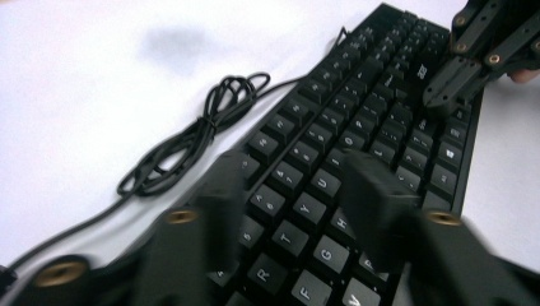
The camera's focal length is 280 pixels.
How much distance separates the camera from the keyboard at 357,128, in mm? about 180 millimeters
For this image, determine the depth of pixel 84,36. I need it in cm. about 23.9 centimeters
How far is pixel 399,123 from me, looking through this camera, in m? about 0.190 meters
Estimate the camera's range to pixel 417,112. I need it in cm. about 20.6 centimeters
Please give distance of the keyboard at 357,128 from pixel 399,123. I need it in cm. about 3.4 centimeters
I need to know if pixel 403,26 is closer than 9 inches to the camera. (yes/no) no
